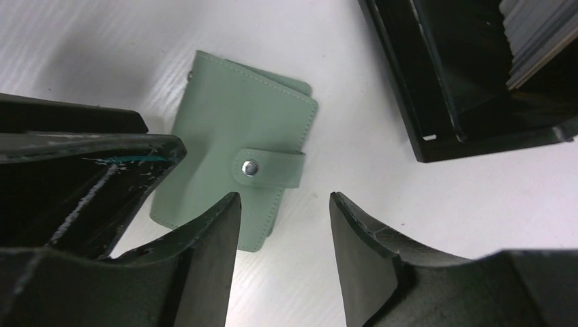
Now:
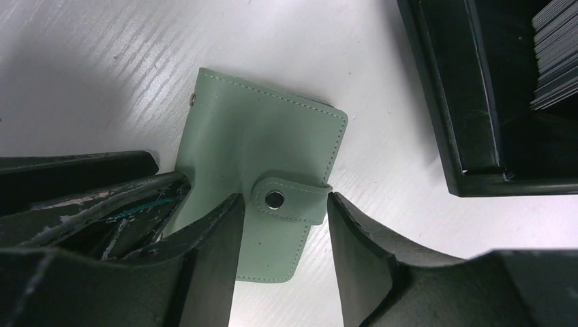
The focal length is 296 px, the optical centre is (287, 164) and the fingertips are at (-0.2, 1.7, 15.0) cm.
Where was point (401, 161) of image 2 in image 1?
[373, 135]
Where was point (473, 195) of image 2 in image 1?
[435, 160]
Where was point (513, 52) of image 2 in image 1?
[484, 37]
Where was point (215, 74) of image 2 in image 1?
[210, 56]
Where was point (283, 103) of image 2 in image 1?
[263, 85]
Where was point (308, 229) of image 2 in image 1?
[282, 193]
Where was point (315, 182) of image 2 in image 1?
[290, 150]
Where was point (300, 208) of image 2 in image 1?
[274, 174]
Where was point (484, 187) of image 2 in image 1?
[443, 150]
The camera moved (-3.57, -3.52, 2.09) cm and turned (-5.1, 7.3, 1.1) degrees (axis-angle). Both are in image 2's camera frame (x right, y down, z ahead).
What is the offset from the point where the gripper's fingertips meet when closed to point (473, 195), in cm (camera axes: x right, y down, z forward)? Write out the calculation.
In image 1: (435, 160)
Lens distortion: small
With the camera's turn undone = (435, 160) rotated by (5.1, -7.3, -1.1) degrees = (391, 132)
Disparity in x = 391 - 473 = -82 px
Pixels from centre = 391 - 287 = 104 px
Depth = (focal length * move right - pixels from centre * move ahead) / disparity = (296 * (-3.57) - 104 * 2.09) / (-82) = (-1056.72 - 217.36) / (-82) = -1274.08 / (-82) = 15.5 cm
Right of the camera = (x - centre x) * depth / focal length = (473 - 287) * 15.5 / 296 = 9.7 cm
Down from the camera = (y - centre y) * depth / focal length = (195 - 164) * 15.5 / 296 = 1.6 cm
Offset = (right, down, depth) - fingertips = (9.7, 1.6, 15.5) - (-0.2, 1.7, 15.0) = (9.9, -0.1, 0.5) cm
Is that point where the fingertips would close? no
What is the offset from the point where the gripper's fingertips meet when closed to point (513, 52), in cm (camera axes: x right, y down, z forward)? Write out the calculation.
In image 1: (484, 37)
Lens distortion: small
With the camera's turn undone = (484, 37) rotated by (5.1, -7.3, -1.1) degrees = (438, 12)
Disparity in x = 438 - 513 = -75 px
Pixels from centre = 438 - 287 = 151 px
Depth = (focal length * move right - pixels from centre * move ahead) / disparity = (296 * (-3.57) - 151 * 2.09) / (-75) = (-1056.72 - 315.59) / (-75) = -1372.31 / (-75) = 18.3 cm
Right of the camera: about 14.1 cm
Down from the camera: about -7.1 cm
Offset = (right, down, depth) - fingertips = (14.1, -7.1, 18.3) - (-0.2, 1.7, 15.0) = (14.3, -8.8, 3.3) cm
Is that point where the fingertips would close? no
